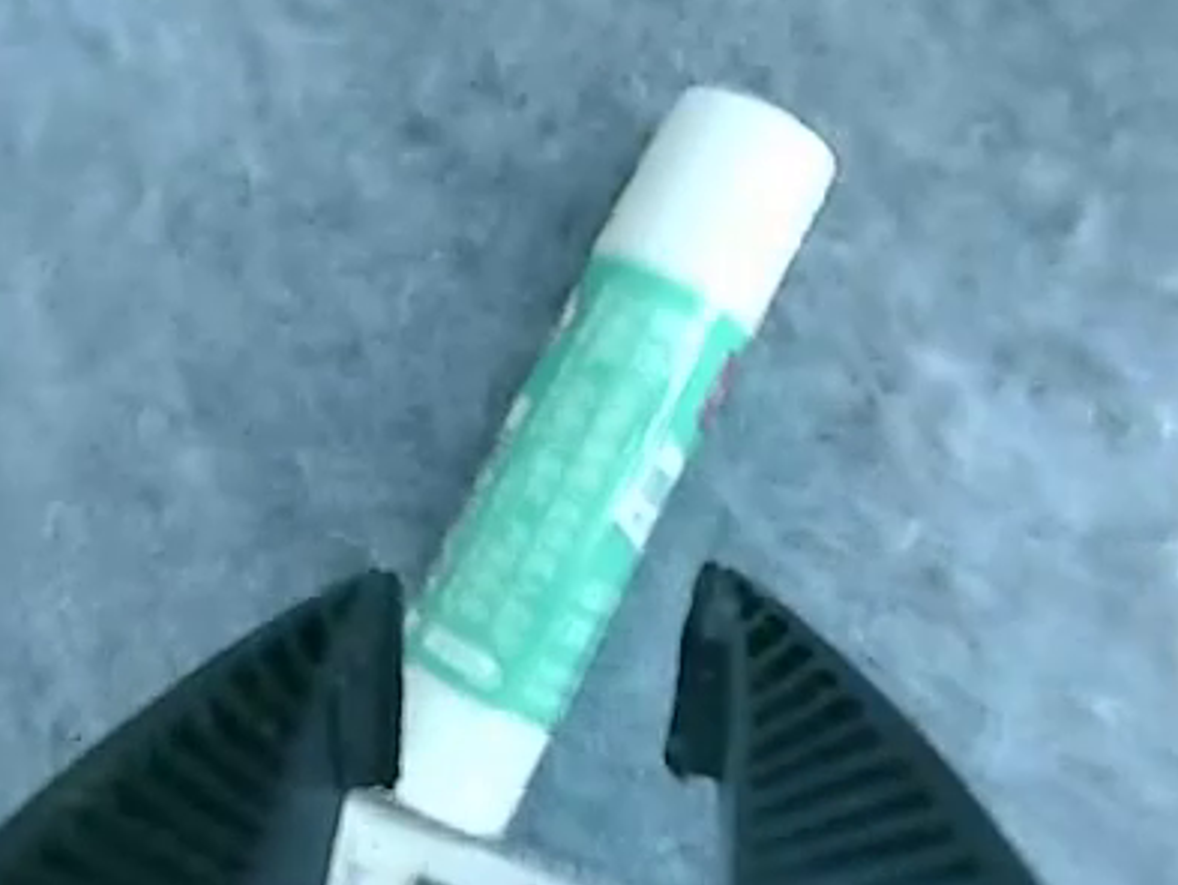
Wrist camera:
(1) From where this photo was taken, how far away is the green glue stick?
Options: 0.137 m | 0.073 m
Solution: 0.137 m
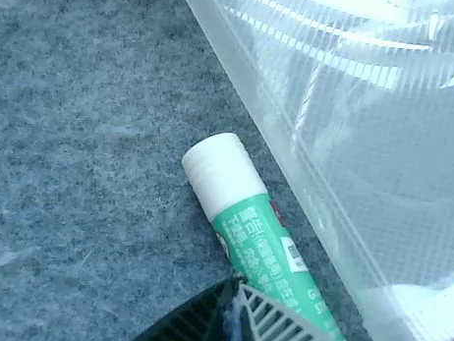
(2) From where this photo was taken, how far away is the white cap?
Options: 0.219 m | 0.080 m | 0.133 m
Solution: 0.133 m
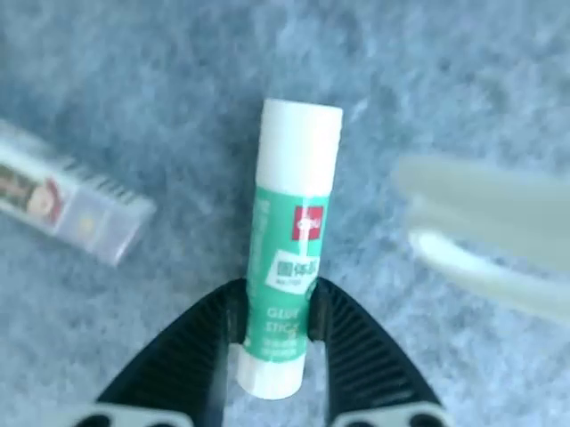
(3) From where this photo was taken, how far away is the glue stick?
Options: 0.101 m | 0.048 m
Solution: 0.101 m
